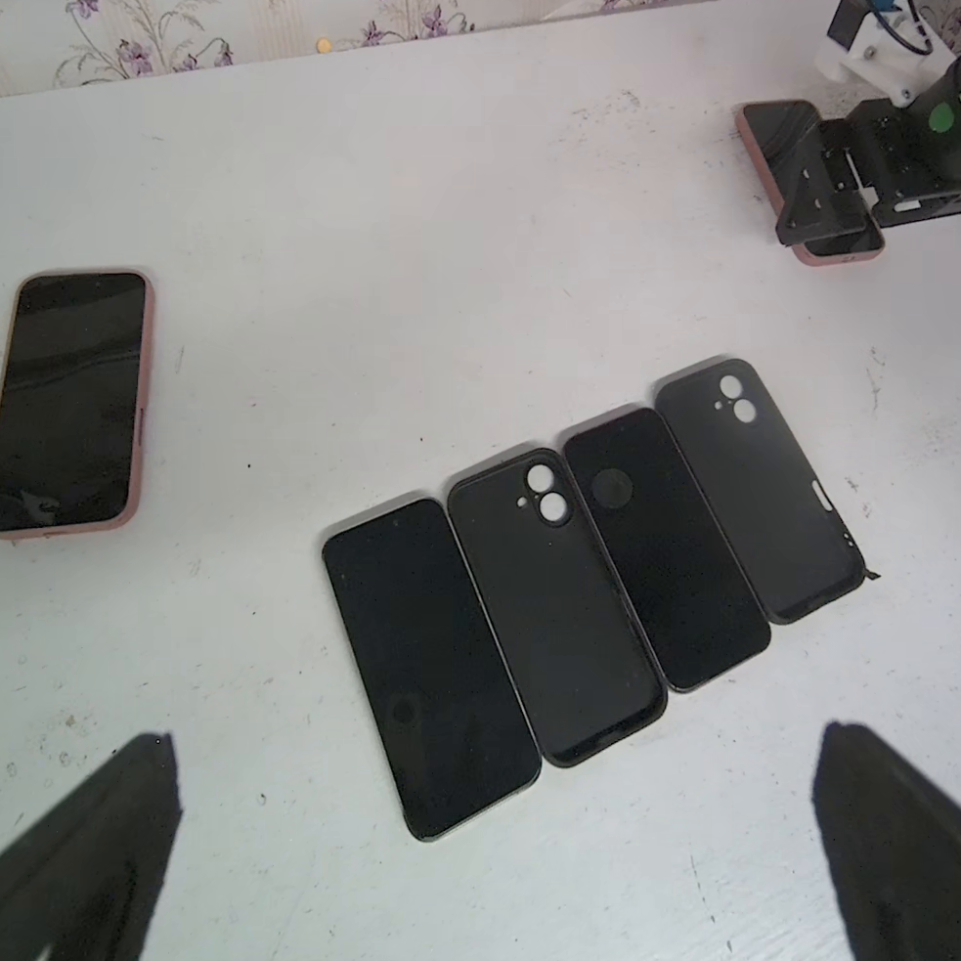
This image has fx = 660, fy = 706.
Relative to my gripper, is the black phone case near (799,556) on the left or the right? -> right
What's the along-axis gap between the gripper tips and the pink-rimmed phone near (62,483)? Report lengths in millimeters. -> 229 millimeters
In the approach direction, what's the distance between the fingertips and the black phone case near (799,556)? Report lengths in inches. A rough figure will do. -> 10 inches
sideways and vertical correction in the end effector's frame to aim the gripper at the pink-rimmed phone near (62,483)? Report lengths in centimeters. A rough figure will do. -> left by 23 centimeters and down by 11 centimeters
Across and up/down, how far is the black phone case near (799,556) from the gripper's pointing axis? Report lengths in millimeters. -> right by 178 millimeters and down by 173 millimeters
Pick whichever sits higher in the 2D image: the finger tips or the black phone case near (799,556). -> the black phone case near (799,556)
